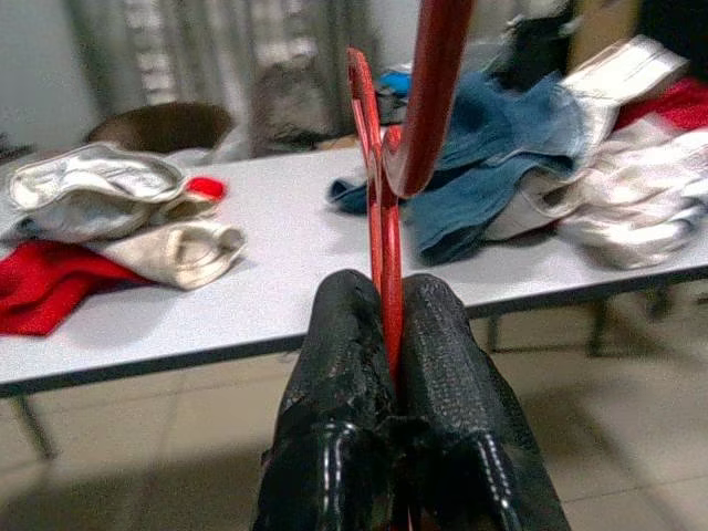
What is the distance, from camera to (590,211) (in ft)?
1.530

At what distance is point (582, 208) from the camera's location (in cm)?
47.1

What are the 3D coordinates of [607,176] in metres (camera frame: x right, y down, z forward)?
(0.266, -0.089, 0.464)

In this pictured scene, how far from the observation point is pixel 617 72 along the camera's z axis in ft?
1.846

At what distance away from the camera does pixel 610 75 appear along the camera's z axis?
56.3 centimetres

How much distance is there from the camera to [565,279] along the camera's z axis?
1.319 feet

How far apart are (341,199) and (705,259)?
39.3cm

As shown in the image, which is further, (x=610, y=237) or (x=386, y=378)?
(x=610, y=237)

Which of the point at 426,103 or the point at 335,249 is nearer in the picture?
the point at 426,103

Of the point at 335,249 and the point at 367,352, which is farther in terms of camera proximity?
the point at 335,249

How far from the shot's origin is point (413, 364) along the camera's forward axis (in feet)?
0.219

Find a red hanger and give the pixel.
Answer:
(379, 217)

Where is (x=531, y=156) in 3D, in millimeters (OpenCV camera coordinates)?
(173, -102, 431)

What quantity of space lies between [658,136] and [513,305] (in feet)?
1.070

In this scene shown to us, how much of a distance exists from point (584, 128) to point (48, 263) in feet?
1.910

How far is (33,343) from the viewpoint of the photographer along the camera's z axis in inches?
15.03

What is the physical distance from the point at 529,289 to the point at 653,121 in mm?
316

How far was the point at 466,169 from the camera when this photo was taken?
1.576 ft
